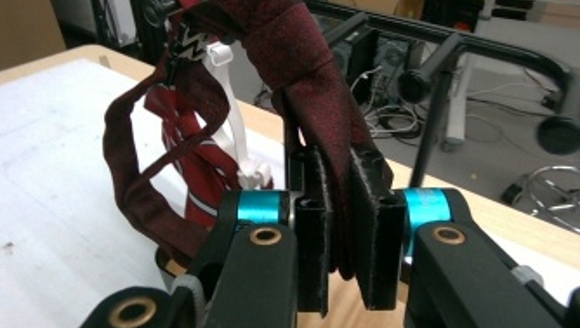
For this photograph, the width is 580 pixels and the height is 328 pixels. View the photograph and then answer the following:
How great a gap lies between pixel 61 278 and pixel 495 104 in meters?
1.95

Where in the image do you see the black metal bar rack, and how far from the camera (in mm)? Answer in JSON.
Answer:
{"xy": [481, 42], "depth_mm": 158}

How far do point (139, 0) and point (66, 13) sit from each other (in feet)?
3.01

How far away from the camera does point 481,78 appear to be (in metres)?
2.03

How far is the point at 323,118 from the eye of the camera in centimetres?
9.9

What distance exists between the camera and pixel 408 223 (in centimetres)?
8.1

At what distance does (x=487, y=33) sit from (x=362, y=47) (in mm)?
524

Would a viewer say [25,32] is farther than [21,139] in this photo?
Yes

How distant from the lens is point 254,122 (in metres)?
0.48

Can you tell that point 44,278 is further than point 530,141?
No

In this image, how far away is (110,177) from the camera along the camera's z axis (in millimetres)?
371

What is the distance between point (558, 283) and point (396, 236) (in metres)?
0.28

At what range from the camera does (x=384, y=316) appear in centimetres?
25.2

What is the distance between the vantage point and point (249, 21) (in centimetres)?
9.4

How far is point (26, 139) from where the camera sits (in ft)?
1.37

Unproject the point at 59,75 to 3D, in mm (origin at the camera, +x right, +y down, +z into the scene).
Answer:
(-332, -128, 544)

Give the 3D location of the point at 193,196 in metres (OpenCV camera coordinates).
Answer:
(-0.062, 0.021, 0.243)

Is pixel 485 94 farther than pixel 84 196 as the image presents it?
Yes
